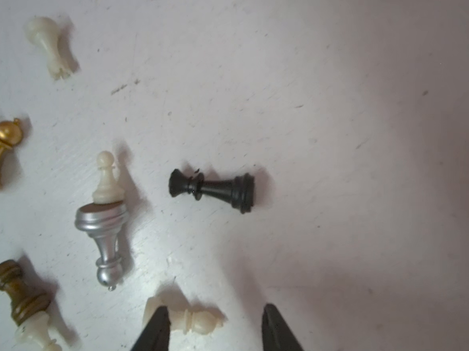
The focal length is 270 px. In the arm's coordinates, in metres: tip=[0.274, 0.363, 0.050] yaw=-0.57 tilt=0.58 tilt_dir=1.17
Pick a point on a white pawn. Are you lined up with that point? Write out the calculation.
White pawn: at (109, 193)
Spot straight below the gripper: (228, 281)
Gap right in the picture ≈ -0.059 m
Gap up in the picture ≈ 0.042 m
Picture right, in the arm's axes = (cos(yaw), sin(yaw)) = (cos(-0.57), sin(-0.57)) = (0.842, -0.540)
Picture up, in the arm's axes = (-sin(yaw), cos(yaw)) = (0.540, 0.842)
Move = gap right · picture right + gap up · picture up = -0.059 · (0.842, -0.540) + 0.042 · (0.540, 0.842) = (-0.027, 0.067) m
Goal = tip + move = (0.274, 0.363) + (-0.027, 0.067) = (0.247, 0.430) m
Distance to move = √((-0.027)² + 0.067²) = 0.072 m
Lined up (within 0.02 m)? 0.072 ≥ 0.02, so no
